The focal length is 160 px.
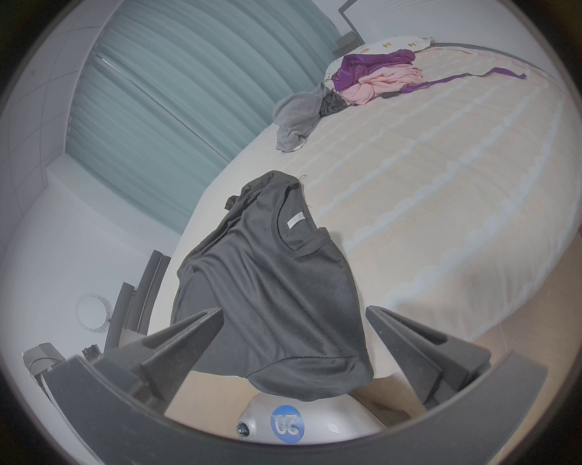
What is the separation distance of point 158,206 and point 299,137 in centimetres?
248.0

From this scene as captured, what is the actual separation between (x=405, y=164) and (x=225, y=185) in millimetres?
843

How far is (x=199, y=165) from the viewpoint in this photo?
1.58 metres

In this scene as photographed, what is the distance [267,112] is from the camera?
1274 millimetres

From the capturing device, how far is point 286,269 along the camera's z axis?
20.8cm

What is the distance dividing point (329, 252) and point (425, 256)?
0.10 m

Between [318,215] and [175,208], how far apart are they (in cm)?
246.7

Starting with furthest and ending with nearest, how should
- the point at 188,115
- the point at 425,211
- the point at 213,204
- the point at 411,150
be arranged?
the point at 188,115, the point at 213,204, the point at 411,150, the point at 425,211

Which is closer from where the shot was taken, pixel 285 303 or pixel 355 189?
pixel 285 303

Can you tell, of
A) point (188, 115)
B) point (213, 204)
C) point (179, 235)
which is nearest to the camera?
point (213, 204)

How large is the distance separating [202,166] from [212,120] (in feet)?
1.77

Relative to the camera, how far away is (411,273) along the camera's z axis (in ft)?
0.38

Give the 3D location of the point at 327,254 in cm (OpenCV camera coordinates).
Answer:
(4.2, 2.5, 17.6)

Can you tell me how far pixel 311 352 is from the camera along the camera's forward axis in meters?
0.13

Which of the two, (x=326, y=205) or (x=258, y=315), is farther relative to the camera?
(x=326, y=205)

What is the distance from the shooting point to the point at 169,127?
119.4 centimetres

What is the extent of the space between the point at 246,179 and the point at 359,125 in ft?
1.46

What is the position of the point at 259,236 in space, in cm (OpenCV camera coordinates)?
(-6.0, 0.7, 30.0)

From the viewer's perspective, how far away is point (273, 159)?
0.50 metres

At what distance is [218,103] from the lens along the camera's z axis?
3.735 feet

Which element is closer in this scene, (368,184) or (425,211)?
(425,211)

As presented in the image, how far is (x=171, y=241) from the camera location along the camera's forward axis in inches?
86.93

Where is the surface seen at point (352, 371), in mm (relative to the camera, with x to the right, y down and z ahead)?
(52, 118, 101)
